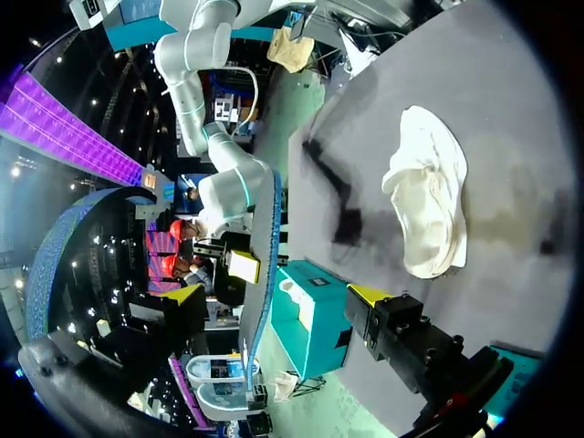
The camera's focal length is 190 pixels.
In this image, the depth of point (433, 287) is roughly 26 centimetres.
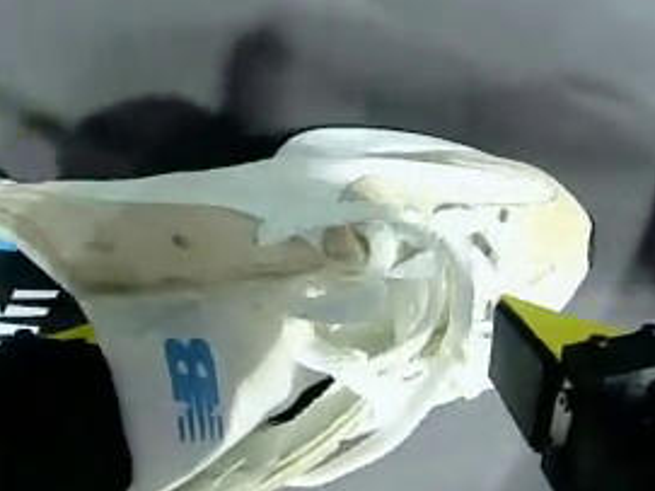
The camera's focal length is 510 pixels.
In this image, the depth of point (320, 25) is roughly 19 centimetres.
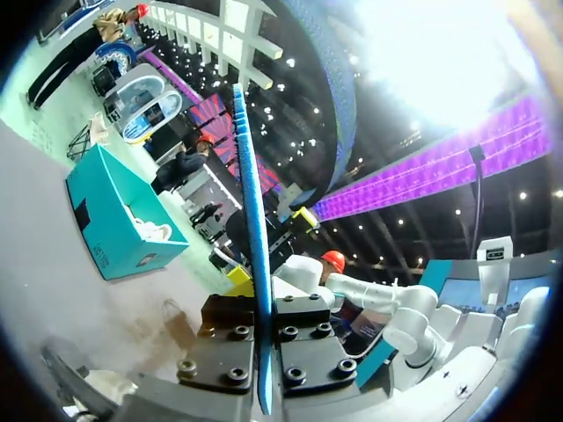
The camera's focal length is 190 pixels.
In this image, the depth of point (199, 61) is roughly 484 centimetres.
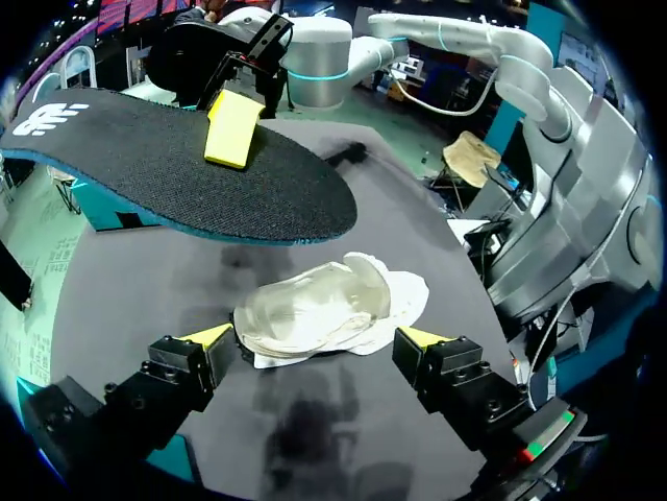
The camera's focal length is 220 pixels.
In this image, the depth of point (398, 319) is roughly 28 centimetres.
